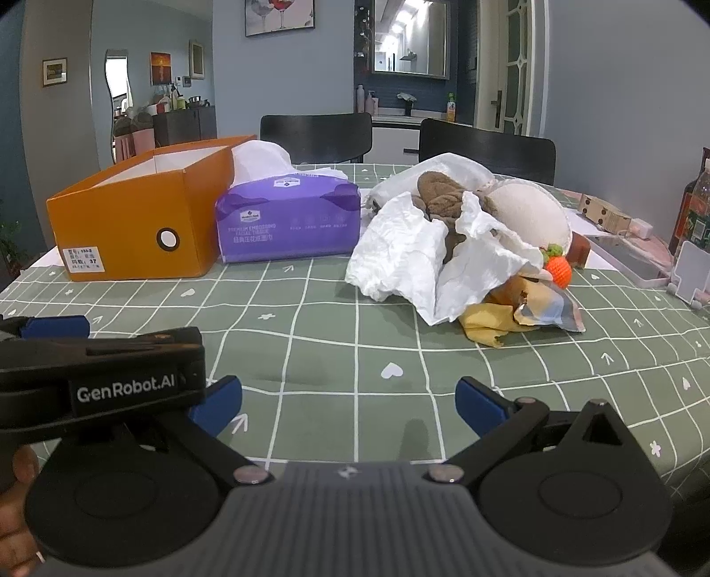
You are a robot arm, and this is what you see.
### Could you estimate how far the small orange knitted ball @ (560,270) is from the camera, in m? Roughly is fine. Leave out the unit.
0.30

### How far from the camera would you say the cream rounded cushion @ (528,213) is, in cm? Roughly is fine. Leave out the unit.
37

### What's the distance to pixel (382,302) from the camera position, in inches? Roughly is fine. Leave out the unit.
12

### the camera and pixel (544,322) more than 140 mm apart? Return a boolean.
true

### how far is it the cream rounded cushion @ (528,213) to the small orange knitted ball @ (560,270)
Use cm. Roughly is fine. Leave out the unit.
10

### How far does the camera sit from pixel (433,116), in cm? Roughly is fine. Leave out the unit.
226

